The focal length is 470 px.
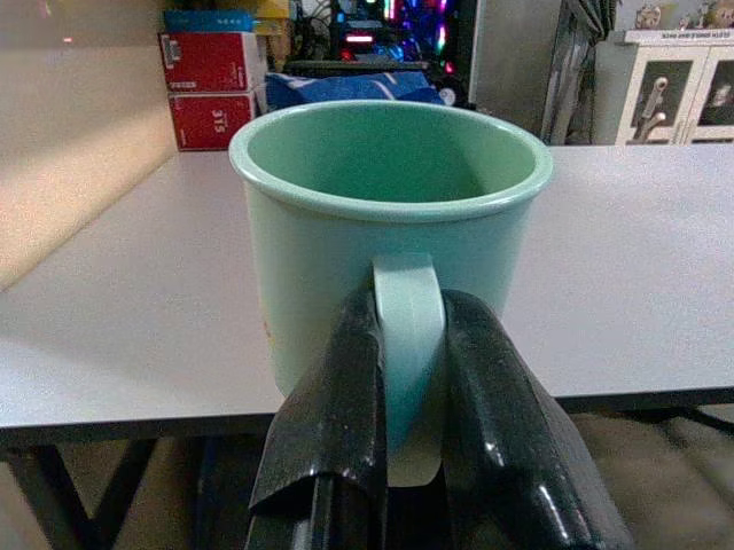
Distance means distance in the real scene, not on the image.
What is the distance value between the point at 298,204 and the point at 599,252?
0.467m

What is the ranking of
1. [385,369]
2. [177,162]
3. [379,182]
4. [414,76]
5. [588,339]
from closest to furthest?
1. [385,369]
2. [379,182]
3. [588,339]
4. [177,162]
5. [414,76]

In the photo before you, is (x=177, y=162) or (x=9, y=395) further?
(x=177, y=162)

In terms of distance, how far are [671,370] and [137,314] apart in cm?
39.9

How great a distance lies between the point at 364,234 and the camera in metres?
0.090

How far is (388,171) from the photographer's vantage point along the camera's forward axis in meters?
0.157

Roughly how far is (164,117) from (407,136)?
2.666ft

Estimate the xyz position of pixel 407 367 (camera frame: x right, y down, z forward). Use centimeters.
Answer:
(0.6, 1.5, 7.7)

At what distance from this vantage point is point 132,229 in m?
0.530

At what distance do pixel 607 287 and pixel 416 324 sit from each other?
15.58 inches

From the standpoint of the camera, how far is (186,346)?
338 mm

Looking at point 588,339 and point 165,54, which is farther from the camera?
point 165,54

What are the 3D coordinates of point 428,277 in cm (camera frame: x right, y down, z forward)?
(1.0, 0.1, 8.7)

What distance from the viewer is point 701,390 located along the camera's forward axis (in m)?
0.299

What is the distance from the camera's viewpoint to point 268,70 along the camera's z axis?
1151 millimetres

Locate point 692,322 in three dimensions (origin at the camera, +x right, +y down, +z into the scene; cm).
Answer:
(25.3, 3.8, 36.7)

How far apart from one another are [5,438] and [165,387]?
8.7 centimetres

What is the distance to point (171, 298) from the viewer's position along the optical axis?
39.8 centimetres

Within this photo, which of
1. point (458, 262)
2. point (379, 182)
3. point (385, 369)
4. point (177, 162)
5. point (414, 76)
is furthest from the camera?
point (414, 76)

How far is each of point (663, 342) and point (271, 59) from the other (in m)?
1.125

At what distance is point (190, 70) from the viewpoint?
2.751ft

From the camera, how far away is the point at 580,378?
30.7 cm

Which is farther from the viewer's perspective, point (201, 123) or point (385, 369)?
point (201, 123)
